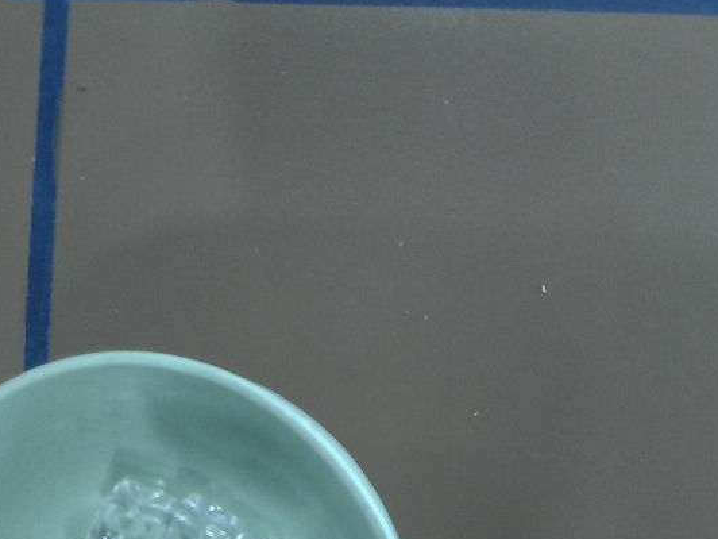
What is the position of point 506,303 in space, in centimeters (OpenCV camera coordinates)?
(5.2, 1.2, 21.8)

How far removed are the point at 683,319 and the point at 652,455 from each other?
4.8cm

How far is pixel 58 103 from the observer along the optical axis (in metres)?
0.232

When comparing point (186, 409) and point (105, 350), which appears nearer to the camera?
point (186, 409)

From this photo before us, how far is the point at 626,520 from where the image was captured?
214 mm

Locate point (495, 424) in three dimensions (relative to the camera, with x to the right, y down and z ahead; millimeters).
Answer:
(48, 55, 218)

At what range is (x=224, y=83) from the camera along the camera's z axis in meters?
0.227

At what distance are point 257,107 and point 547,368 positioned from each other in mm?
138

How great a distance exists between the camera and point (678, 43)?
21.5cm

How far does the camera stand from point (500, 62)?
0.219 meters

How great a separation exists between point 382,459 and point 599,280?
9.9 centimetres

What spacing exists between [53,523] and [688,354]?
21.3 centimetres

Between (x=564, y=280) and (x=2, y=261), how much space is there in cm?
20.5

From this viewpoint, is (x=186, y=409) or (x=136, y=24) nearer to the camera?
(x=186, y=409)

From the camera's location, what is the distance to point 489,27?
8.65 inches

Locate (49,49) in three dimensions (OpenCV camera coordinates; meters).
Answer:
(-0.114, -0.081, 0.232)

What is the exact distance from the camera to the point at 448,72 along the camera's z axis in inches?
8.68

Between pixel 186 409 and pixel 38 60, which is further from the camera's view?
pixel 38 60

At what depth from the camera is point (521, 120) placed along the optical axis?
8.60 inches

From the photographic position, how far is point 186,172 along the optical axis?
22.8 centimetres

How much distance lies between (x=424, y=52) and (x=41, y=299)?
0.166 metres
